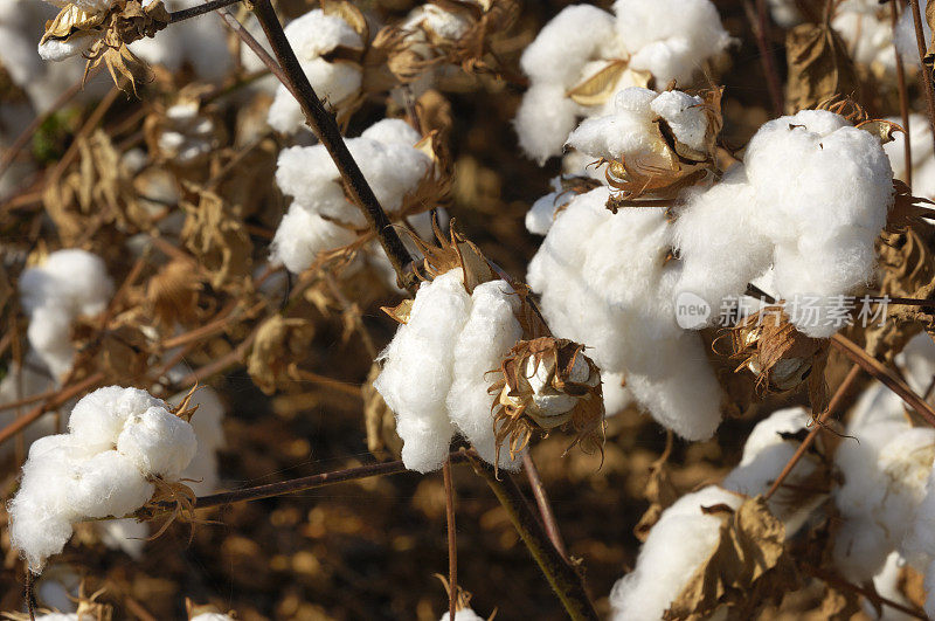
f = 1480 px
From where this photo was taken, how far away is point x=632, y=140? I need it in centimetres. 54.0 centimetres
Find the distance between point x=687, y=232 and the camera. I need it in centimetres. 54.4 centimetres
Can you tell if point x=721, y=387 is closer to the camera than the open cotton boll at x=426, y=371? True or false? false
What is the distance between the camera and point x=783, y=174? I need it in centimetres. 51.5 centimetres
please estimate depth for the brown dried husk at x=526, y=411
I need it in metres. 0.511 metres
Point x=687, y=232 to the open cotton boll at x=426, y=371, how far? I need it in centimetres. 11.1 centimetres
